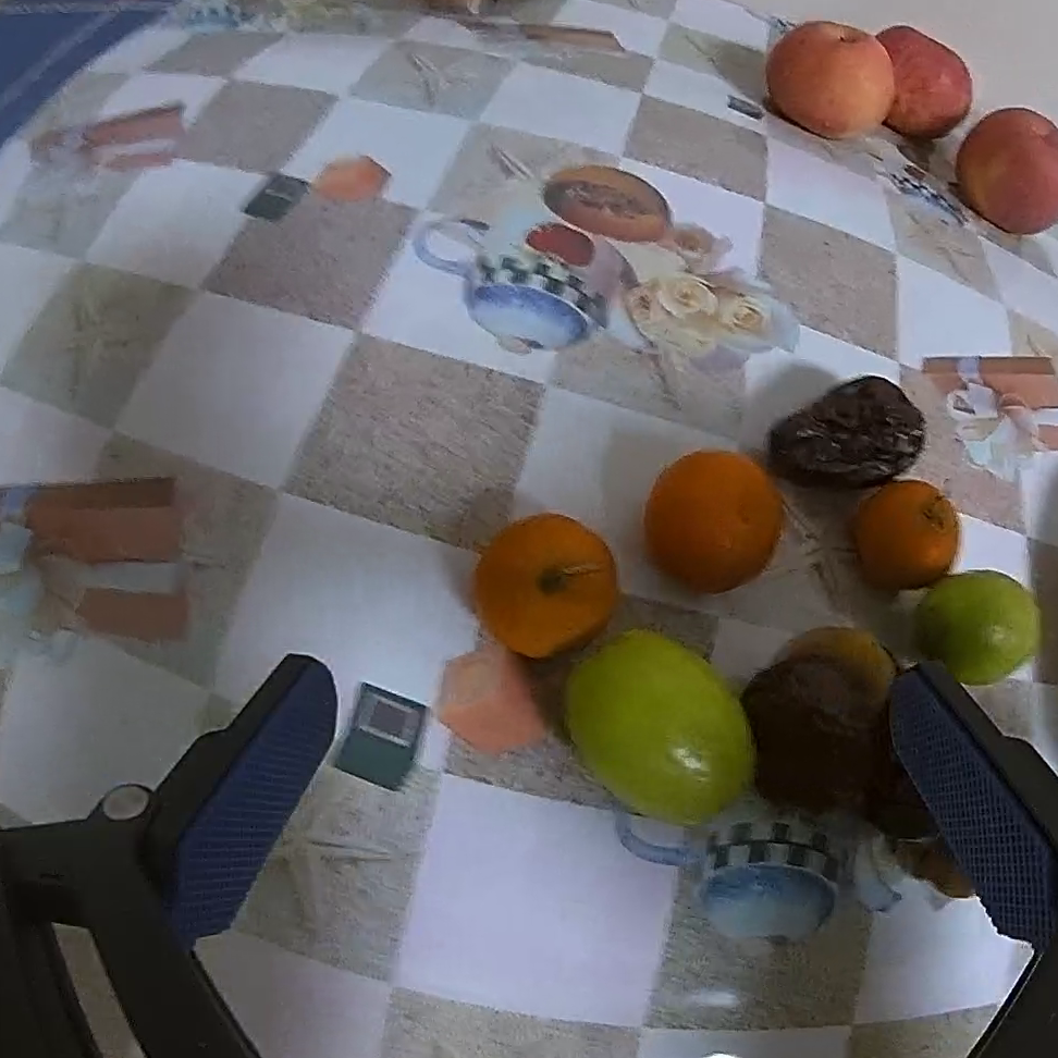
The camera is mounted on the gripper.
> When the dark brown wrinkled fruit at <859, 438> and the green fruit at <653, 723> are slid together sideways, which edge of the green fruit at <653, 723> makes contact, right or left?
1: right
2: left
1
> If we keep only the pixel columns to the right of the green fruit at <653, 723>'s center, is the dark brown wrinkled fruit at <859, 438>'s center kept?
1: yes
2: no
1
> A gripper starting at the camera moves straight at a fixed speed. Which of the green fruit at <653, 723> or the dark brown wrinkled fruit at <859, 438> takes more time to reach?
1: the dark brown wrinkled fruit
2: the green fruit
1
